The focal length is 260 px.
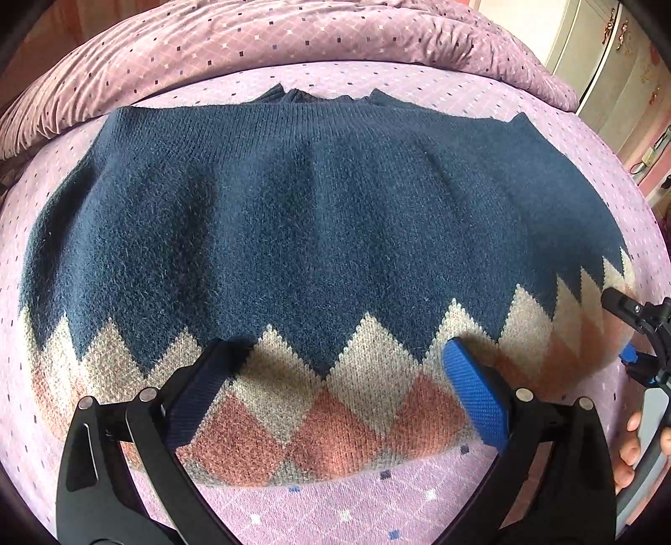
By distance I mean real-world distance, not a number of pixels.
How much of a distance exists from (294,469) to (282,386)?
42 millimetres

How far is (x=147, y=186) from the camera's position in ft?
0.404

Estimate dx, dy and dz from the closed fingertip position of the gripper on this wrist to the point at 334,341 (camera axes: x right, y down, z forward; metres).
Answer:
(0.000, -0.003, -0.020)

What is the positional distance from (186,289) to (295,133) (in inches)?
4.69

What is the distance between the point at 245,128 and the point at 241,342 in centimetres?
14.5

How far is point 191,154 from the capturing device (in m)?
0.142

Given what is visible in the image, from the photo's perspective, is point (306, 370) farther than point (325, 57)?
No

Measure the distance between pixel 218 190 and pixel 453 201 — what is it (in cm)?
13.8

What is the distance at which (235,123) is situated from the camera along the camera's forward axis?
0.160 meters

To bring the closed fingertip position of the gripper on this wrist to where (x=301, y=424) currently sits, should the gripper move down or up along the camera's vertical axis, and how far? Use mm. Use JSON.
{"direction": "down", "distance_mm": 34}

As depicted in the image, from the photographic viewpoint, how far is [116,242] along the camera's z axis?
0.103m

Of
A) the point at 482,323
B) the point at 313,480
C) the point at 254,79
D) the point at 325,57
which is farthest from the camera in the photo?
the point at 325,57

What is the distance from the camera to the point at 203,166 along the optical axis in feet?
0.462

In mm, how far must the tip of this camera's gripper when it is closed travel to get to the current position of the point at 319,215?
63

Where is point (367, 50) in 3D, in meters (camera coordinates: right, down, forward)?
(0.057, -0.386, 0.332)

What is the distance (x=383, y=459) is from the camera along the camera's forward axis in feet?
0.318

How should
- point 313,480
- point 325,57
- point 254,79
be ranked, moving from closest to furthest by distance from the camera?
point 313,480, point 254,79, point 325,57

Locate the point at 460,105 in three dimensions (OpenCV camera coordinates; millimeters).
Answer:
(182, -238, 291)

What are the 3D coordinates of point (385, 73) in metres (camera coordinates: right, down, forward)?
(0.080, -0.313, 0.322)

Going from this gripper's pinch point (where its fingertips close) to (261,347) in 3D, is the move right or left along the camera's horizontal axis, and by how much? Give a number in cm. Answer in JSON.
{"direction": "left", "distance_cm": 3.2}

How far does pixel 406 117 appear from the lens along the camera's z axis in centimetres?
18.6

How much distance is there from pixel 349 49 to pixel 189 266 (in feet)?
1.448

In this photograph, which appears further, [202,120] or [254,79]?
[254,79]

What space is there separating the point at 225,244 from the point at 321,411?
0.307ft

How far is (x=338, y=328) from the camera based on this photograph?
0.112 m

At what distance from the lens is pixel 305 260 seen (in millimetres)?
122

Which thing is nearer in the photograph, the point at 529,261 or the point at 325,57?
the point at 529,261
